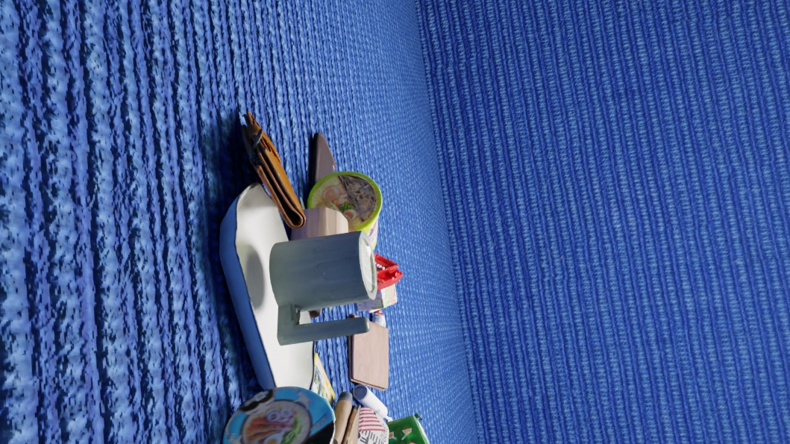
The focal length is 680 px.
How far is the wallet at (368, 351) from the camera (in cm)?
117.0
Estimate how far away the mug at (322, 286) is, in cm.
75.7
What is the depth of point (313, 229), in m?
0.89
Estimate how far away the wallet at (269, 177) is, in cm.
79.5
